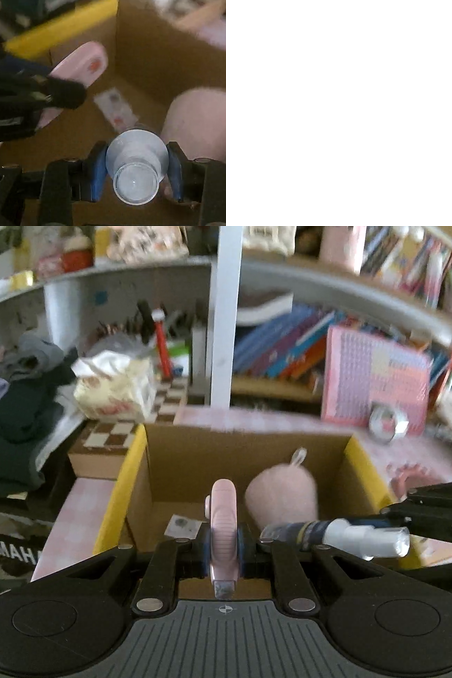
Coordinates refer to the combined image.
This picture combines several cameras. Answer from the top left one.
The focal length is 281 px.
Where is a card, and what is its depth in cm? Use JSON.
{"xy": [116, 107], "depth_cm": 31.6}
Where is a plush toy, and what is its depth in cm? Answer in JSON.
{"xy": [208, 124], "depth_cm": 22.5}
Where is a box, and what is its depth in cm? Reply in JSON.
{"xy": [164, 57], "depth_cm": 30.0}
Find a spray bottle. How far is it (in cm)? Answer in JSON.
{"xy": [137, 169], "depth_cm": 11.4}
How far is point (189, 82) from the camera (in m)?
0.288
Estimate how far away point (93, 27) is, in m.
0.299
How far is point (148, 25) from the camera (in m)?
0.294
